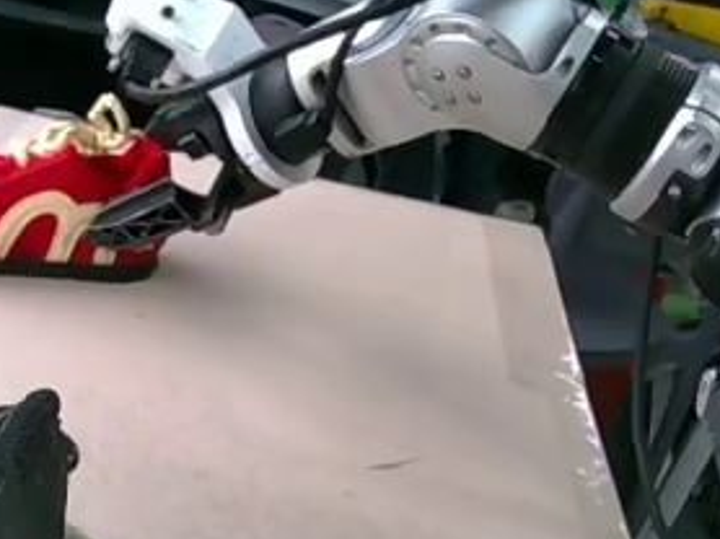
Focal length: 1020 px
Q1. Under 100 cm from the camera, the spot at column 464, row 255?
a: No
b: Yes
A1. b

Q2. In the actual world, the spot at column 464, row 255 is how far from the spot at column 685, row 211?
a: 14 cm
b: 102 cm
c: 53 cm
d: 27 cm
A2. d

Q3. Is the spot at column 47, row 291 nearer the camera than the spot at column 203, row 519 is?
a: Yes
b: No
A3. b

Q4. From the camera, how far is the spot at column 299, row 454?
a: 22 cm
b: 44 cm
A4. b

Q5. Need depth of the spot at column 638, row 208 from the camera.
a: 13 cm
b: 19 cm
c: 28 cm
d: 41 cm
A5. d

Q6. Give me the depth of the spot at column 493, row 1.
a: 28 cm
b: 39 cm
A6. b

